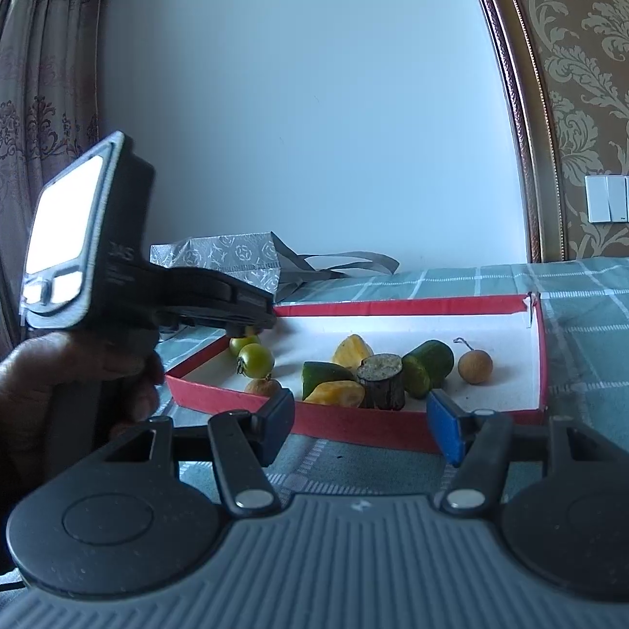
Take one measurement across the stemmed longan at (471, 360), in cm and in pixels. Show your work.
Physical size ≈ 2.6 cm
Edges: (457, 362), (491, 358)
Size in the image = sqrt((491 - 457)^2 + (362 - 358)^2) = 34 px
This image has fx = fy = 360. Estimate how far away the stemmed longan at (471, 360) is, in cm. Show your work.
Distance from the camera = focal length * physical size / size in the image = 360 * 2.6 / 34 = 27.5 cm
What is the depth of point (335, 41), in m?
0.657
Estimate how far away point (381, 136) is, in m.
0.712
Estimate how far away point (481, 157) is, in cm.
66.0
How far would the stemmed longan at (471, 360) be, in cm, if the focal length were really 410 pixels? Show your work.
Distance from the camera = focal length * physical size / size in the image = 410 * 2.6 / 34 = 31.4 cm
